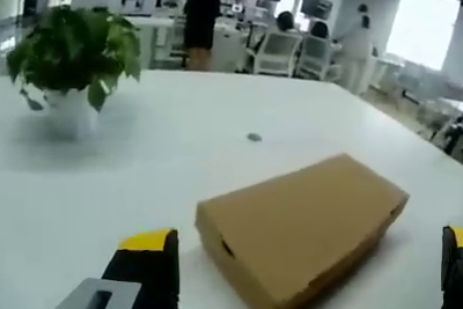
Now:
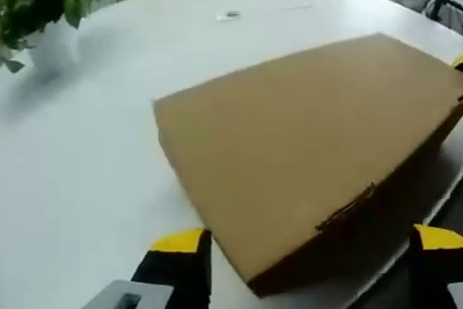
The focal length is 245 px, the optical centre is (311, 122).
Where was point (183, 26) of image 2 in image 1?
[203, 136]
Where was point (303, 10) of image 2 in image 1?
[324, 144]
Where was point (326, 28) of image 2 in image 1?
hidden
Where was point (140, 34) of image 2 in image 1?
[160, 128]
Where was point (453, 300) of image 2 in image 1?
on the gripper
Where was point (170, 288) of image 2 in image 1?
on the gripper
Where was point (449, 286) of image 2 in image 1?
on the gripper
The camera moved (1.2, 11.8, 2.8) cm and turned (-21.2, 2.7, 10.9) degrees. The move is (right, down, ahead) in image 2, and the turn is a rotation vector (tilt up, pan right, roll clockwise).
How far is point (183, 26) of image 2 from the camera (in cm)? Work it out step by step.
Match in image 1: (203, 136)
Lens distortion: too large to triangulate
Depth by eye ≈ 50.2 cm
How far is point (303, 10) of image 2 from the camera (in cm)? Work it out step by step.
Match in image 1: (324, 144)
Lens distortion: too large to triangulate
Depth by eye ≈ 63.3 cm
